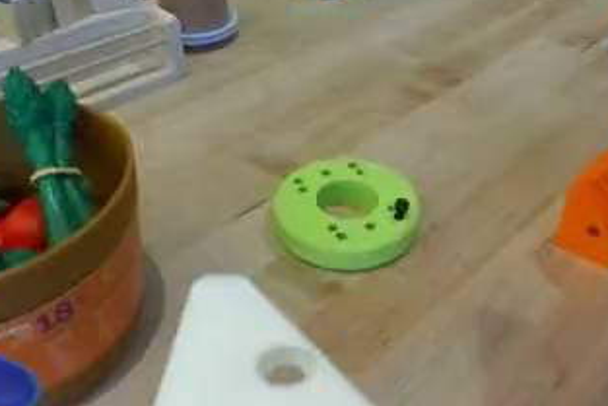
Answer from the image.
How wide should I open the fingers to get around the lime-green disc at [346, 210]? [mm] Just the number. 86
